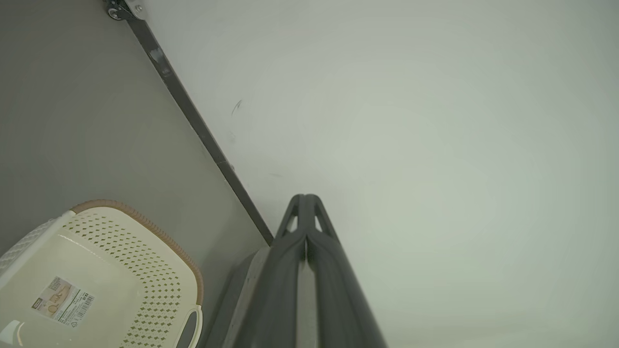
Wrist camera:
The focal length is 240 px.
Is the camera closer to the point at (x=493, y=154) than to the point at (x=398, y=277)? Yes
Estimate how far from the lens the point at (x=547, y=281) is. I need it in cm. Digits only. 101.0
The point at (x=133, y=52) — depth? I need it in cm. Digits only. 61.3
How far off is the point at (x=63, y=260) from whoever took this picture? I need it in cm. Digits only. 40.1
